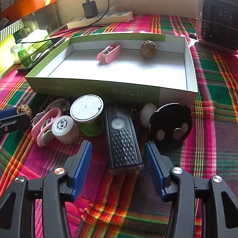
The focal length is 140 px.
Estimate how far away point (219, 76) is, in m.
0.176
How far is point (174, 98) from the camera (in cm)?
12.9
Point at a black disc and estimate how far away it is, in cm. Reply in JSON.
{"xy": [170, 123], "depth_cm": 11.8}
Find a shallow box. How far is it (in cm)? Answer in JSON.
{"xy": [95, 88], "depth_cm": 15.6}
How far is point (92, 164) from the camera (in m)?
0.127
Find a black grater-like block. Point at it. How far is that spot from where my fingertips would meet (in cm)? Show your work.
Where the fingertips would meet: at (118, 147), depth ≈ 12.9 cm
Black grater-like block: at (122, 143), depth ≈ 11.2 cm
Ahead = object depth - fingertip depth = 11.2 - 12.9 = -1.7 cm
Right of the fingertips ≈ 0.3 cm
Down from the fingertips ≈ -0.9 cm
Straight-line distance = √(ahead² + right² + down²) = √((-1.7)² + 0.3² + (-0.9)²) = 1.9 cm
